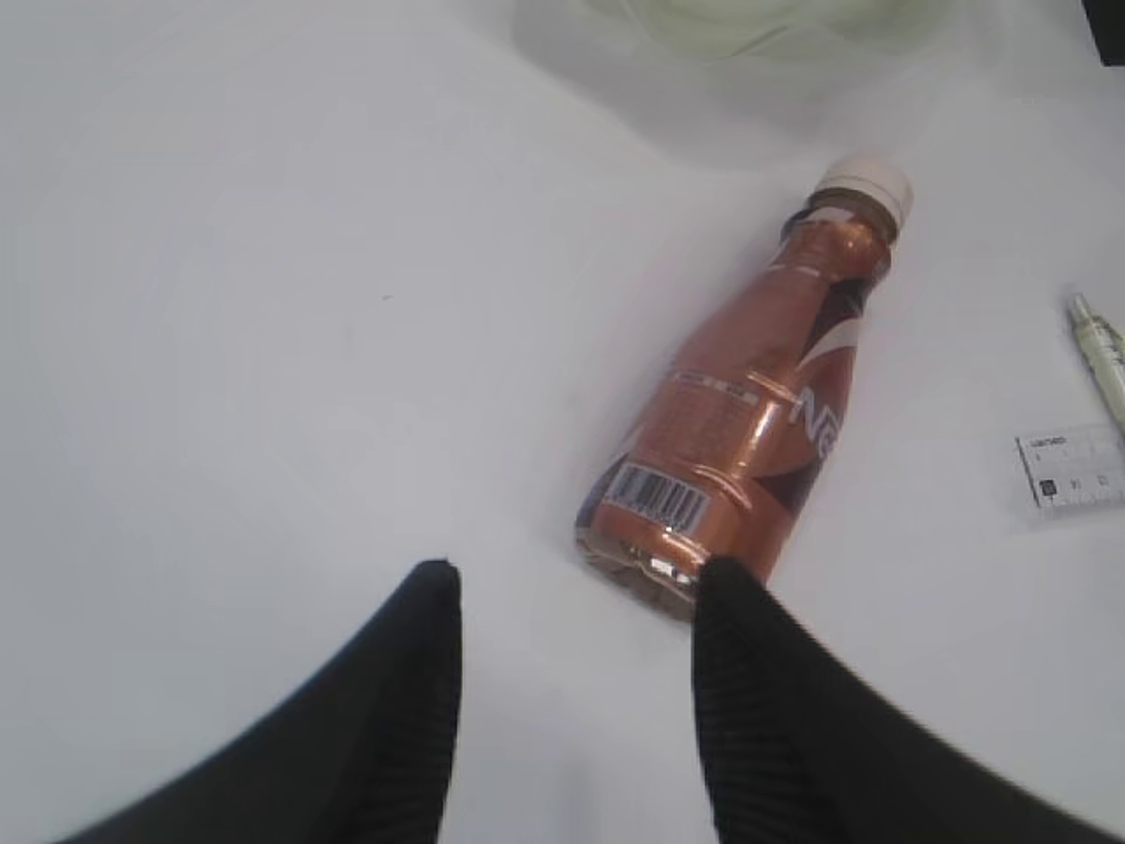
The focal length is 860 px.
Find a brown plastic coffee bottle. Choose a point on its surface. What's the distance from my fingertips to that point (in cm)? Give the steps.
Where the fingertips would meet: pixel (579, 620), depth ≈ 12.0 cm
Brown plastic coffee bottle: pixel (712, 475), depth ≈ 23.7 cm
Ahead = object depth - fingertip depth = 23.7 - 12.0 = 11.7 cm
Right of the fingertips ≈ 3.9 cm
Down from the fingertips ≈ -0.9 cm
Straight-line distance = √(ahead² + right² + down²) = √(11.7² + 3.9² + (-0.9)²) = 12.4 cm
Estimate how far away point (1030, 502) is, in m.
0.300
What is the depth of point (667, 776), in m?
0.264
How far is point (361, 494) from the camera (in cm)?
28.5
